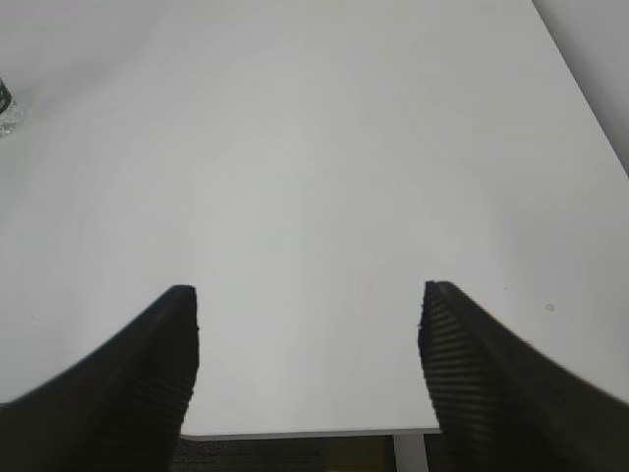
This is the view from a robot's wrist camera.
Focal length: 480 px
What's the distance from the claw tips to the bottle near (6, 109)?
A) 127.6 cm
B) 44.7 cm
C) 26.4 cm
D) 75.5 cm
B
